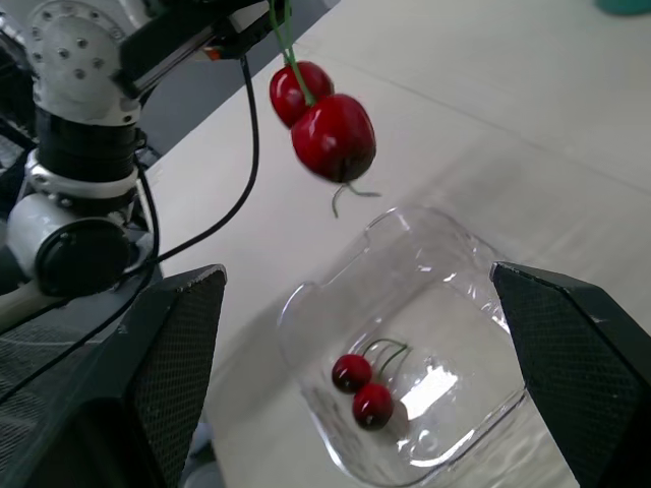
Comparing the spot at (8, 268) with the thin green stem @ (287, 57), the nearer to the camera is the thin green stem @ (287, 57).
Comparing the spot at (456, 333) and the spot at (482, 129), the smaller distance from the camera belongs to the spot at (456, 333).
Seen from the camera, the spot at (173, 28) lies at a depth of 153 millimetres.
